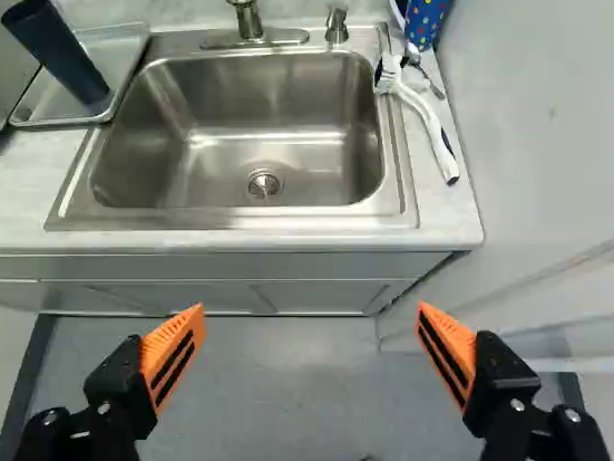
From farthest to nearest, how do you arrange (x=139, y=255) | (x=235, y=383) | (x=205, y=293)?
1. (x=235, y=383)
2. (x=205, y=293)
3. (x=139, y=255)

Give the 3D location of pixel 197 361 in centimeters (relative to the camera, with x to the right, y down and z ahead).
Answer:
(-47.8, 57.1, 112.8)

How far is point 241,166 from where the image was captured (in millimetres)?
765

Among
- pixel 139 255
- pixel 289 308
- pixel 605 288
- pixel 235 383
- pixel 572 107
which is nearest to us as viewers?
pixel 605 288

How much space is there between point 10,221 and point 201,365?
0.893m

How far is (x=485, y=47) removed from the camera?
425 millimetres

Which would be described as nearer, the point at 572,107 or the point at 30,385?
the point at 572,107

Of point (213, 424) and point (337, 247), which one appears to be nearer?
point (337, 247)

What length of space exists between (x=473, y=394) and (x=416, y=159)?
427mm

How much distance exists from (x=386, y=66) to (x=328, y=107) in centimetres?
24.0

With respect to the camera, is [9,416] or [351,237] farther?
[9,416]

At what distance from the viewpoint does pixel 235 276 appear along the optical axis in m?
0.583

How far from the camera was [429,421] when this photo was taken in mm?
1004

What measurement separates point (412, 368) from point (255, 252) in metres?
1.000

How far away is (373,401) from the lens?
104.1 cm

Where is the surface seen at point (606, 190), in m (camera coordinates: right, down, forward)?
(0.262, -0.035, 0.228)

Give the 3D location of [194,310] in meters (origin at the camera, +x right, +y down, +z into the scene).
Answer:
(-0.072, 0.051, 0.167)

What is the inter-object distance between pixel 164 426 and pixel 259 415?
1.266 feet

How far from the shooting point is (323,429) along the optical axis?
3.292ft

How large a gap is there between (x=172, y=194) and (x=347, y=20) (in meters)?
0.612

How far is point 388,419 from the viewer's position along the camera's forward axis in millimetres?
1011

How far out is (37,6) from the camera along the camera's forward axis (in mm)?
473

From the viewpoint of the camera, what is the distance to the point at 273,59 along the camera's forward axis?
0.643 meters
